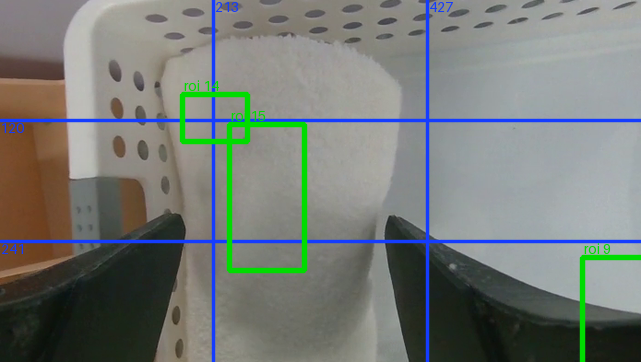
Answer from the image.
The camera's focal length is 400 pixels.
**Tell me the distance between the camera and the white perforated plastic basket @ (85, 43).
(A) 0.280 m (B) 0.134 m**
(B) 0.134 m

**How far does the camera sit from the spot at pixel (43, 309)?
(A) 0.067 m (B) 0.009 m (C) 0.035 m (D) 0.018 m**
(A) 0.067 m

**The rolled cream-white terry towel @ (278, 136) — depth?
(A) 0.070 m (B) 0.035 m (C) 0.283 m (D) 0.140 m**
(D) 0.140 m

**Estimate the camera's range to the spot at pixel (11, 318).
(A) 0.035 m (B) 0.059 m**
(B) 0.059 m

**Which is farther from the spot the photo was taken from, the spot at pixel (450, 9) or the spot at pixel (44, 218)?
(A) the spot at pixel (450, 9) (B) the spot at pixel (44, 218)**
(B) the spot at pixel (44, 218)

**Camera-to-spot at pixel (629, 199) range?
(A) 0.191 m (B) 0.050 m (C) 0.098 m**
(A) 0.191 m

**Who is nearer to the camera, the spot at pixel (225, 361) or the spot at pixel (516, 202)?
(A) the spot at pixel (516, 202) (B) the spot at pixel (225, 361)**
(B) the spot at pixel (225, 361)

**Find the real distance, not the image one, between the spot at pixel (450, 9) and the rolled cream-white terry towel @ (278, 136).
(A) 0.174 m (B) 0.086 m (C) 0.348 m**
(B) 0.086 m

